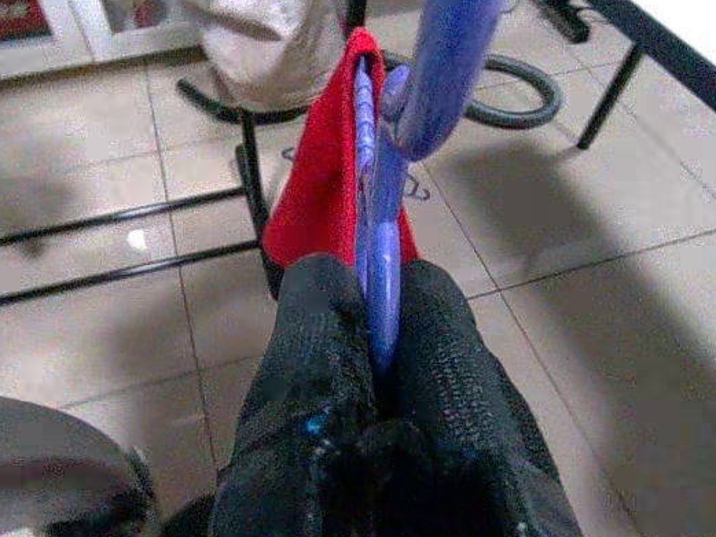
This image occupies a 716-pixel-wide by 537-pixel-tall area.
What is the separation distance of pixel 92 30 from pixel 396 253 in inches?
54.77

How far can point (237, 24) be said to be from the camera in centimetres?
65.6

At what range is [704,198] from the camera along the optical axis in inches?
44.49

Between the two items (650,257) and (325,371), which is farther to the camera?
(650,257)

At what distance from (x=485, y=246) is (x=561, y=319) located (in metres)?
0.18

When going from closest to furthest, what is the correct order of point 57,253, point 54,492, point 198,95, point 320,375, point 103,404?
point 320,375 < point 54,492 < point 103,404 < point 57,253 < point 198,95

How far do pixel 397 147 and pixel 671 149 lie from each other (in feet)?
4.45

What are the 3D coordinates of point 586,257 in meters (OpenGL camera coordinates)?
(0.410, 0.020, -1.032)

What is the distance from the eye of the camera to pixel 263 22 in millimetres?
641

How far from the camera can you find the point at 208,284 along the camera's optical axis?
955mm

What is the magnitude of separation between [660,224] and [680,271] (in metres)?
0.11

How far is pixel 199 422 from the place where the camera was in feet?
2.67

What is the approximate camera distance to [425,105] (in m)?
0.06

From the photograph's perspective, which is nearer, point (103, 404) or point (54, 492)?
point (54, 492)

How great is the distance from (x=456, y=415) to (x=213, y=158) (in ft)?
3.83

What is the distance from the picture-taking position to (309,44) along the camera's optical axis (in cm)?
67.0

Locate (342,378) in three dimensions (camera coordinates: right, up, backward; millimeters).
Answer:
(-2, -12, -63)

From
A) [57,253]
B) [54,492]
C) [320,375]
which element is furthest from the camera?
[57,253]

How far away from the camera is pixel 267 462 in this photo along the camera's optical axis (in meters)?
0.06

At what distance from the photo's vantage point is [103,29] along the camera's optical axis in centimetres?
121.3

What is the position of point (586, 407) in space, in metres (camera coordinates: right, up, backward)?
(0.346, -0.212, -0.882)

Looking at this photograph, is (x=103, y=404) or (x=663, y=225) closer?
(x=103, y=404)

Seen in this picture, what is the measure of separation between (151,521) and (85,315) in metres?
0.50
